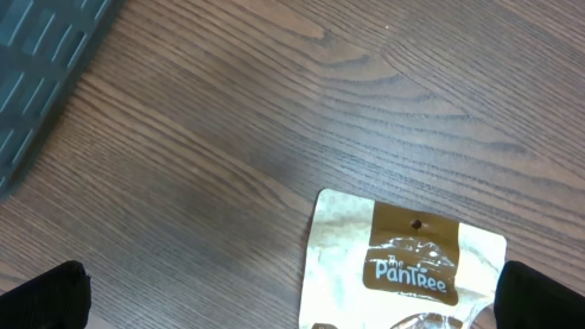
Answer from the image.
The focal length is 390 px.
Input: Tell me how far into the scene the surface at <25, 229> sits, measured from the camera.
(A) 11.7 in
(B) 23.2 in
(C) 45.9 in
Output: A
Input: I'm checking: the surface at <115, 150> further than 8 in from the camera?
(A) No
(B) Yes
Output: B
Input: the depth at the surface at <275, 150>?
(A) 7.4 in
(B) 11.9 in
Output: B
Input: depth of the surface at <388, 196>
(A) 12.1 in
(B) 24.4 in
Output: A
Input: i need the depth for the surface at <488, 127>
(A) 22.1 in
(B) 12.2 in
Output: B
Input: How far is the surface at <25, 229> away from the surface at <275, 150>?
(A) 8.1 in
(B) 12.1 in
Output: A
